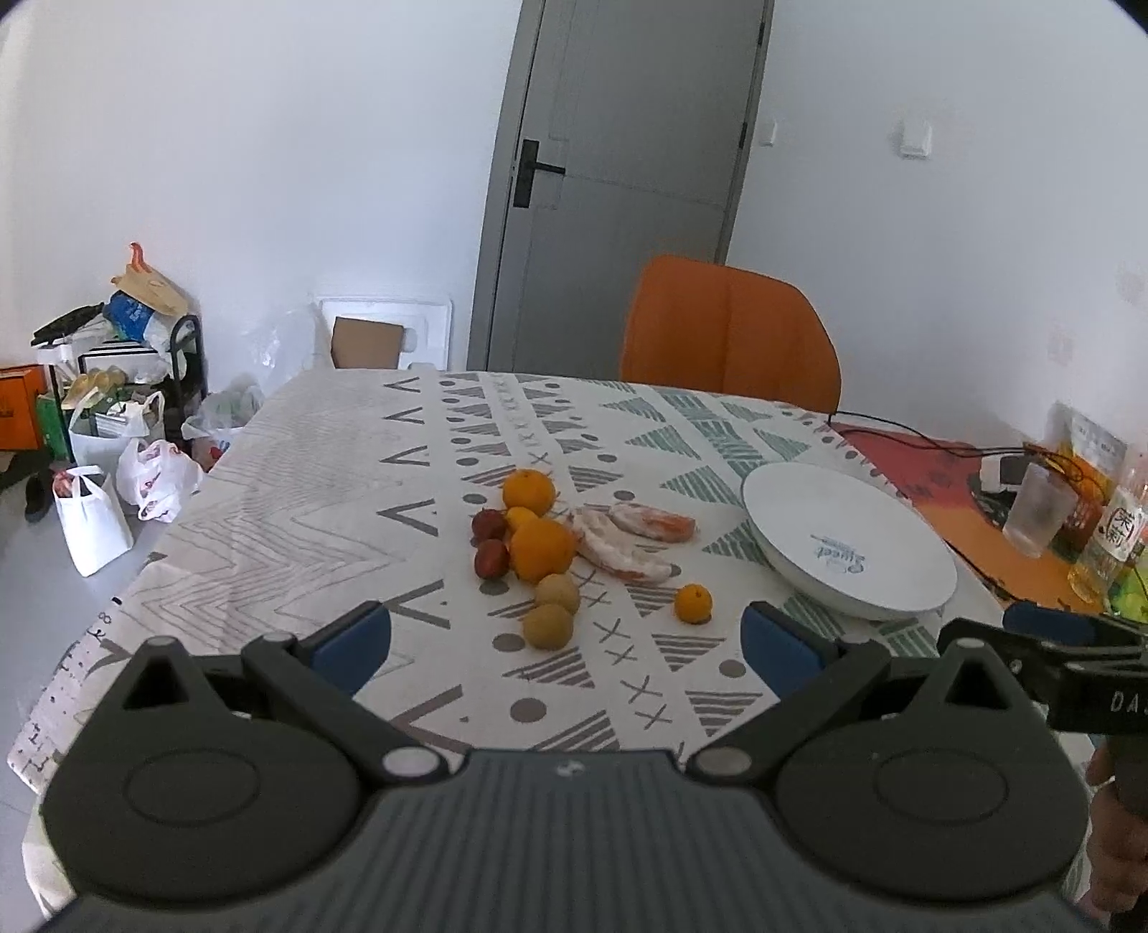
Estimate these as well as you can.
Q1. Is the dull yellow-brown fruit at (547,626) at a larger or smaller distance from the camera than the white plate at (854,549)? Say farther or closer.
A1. Closer

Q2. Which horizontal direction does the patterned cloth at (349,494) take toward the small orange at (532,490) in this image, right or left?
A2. Right

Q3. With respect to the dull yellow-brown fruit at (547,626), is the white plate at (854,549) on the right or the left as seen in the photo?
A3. Right

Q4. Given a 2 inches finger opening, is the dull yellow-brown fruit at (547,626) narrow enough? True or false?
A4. True

